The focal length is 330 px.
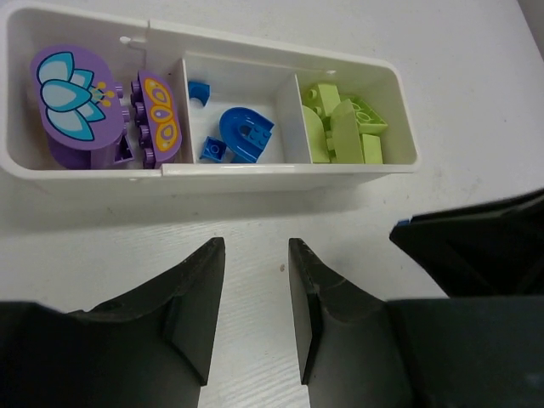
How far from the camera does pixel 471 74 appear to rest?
1.451 feet

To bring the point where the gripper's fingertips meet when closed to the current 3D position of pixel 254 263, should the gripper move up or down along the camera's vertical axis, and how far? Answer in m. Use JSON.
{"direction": "down", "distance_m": 0.025}

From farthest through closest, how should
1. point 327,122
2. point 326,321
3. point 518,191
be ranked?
point 518,191, point 327,122, point 326,321

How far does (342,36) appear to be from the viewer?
35.5cm

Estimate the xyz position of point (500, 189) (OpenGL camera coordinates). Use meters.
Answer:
(0.279, 0.024, -0.406)

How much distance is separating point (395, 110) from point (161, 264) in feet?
0.725

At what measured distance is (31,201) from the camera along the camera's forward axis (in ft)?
0.660

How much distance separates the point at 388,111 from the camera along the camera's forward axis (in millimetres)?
283

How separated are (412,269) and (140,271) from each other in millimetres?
240

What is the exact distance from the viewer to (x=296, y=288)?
122mm

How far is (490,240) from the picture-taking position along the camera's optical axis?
6.82 inches

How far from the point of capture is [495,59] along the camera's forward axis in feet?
1.576

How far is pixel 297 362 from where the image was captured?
0.807ft

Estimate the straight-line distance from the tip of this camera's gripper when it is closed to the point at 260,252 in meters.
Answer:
0.107

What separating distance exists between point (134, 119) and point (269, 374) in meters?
0.204

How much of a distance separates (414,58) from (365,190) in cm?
20.2

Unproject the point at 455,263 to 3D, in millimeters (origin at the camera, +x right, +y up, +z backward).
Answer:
(106, -32, -193)

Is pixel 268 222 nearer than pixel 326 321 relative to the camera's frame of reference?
No

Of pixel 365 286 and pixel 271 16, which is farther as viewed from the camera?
pixel 271 16

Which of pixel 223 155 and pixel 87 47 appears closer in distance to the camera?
pixel 87 47

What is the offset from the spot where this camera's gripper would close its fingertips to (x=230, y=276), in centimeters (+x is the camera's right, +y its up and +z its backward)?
(-2.5, -3.3, -9.2)

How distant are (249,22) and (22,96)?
20.8 centimetres

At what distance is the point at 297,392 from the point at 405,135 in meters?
0.216

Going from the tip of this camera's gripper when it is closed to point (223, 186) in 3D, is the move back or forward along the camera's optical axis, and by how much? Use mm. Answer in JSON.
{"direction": "forward", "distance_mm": 74}

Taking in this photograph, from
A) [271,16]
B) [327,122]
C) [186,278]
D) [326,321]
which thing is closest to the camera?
[326,321]

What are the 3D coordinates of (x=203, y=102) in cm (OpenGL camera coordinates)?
(-5.5, 8.3, -25.7)

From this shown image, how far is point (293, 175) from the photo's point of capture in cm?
21.6
